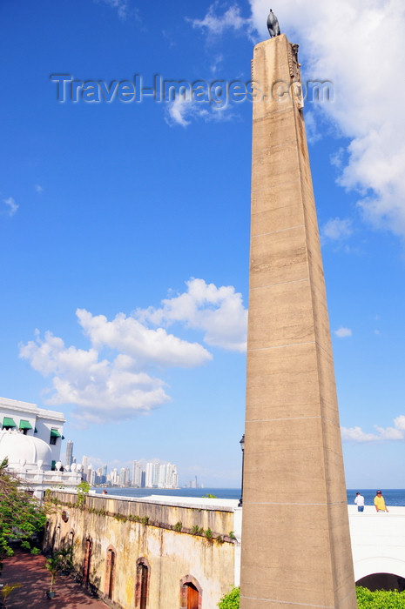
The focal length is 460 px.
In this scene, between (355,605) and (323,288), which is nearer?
(355,605)

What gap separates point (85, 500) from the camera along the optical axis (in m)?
26.1

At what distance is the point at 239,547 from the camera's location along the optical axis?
13.3 metres

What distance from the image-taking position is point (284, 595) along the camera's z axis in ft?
22.8

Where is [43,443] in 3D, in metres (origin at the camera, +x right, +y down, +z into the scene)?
(-15.54, 13.61, 45.50)

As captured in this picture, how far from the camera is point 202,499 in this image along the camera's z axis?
1856 cm

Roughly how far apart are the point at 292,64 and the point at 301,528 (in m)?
9.13

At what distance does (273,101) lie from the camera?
9.80m

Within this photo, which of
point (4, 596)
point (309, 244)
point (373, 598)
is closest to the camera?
point (309, 244)

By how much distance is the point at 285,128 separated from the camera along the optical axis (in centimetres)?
949

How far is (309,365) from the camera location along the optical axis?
7.76 metres

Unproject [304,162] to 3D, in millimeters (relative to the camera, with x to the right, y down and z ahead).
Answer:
(2121, -2964, 9664)

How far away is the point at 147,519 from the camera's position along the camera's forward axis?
18.4 meters

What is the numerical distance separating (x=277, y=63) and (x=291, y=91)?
0.90m

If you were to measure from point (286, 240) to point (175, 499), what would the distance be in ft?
49.1

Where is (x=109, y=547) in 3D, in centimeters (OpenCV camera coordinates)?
(-434, 1133, 2161)

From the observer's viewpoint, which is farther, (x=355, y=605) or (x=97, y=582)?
(x=97, y=582)

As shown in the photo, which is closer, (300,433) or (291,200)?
(300,433)

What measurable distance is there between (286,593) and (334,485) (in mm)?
1746

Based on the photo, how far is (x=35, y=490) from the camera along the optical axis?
116 feet

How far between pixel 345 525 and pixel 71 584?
22.4 metres

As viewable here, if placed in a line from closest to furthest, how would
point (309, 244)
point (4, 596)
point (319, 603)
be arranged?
point (319, 603) → point (309, 244) → point (4, 596)

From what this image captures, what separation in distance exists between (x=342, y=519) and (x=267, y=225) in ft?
17.8
